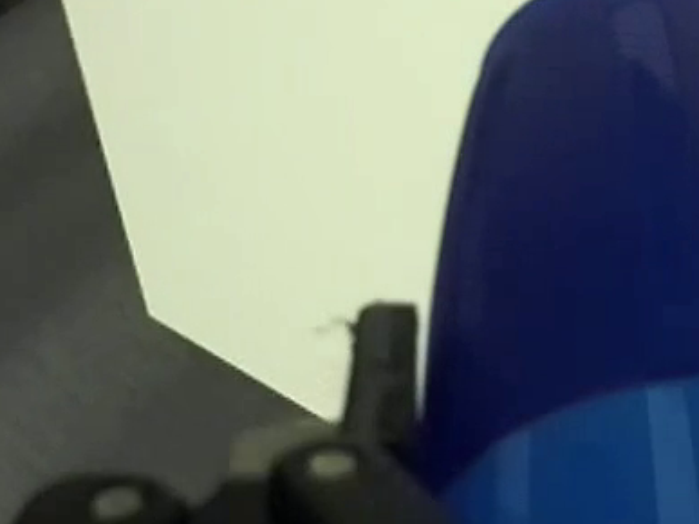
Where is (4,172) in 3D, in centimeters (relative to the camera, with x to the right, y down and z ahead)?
(-47.7, -12.6, 187.7)

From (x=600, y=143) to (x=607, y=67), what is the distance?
17mm

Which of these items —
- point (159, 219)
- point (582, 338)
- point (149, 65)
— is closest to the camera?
point (582, 338)

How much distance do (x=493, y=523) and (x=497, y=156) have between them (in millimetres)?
48

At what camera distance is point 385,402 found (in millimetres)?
135

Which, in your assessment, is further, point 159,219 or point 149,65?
point 159,219

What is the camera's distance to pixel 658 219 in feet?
0.476

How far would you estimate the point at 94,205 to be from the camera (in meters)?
1.835

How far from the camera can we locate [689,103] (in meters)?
0.161

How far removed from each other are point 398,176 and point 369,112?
0.146ft

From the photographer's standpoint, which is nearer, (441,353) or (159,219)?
(441,353)

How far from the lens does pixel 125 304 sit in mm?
1722

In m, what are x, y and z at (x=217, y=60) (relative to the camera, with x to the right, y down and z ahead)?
(-0.081, -0.125, 0.820)

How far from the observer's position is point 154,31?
84.7cm

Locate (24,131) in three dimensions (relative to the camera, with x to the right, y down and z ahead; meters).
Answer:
(-0.461, -0.189, 1.920)

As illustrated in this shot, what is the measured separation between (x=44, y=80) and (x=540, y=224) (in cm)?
189.7

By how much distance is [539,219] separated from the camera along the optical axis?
15.4 centimetres

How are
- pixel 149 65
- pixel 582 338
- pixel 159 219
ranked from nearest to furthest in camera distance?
pixel 582 338, pixel 149 65, pixel 159 219

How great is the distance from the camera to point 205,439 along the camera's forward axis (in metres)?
1.572

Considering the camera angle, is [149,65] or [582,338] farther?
[149,65]

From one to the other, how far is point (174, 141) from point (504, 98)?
29.65 inches

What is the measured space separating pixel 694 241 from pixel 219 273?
86.8cm

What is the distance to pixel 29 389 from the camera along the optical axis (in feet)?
5.410
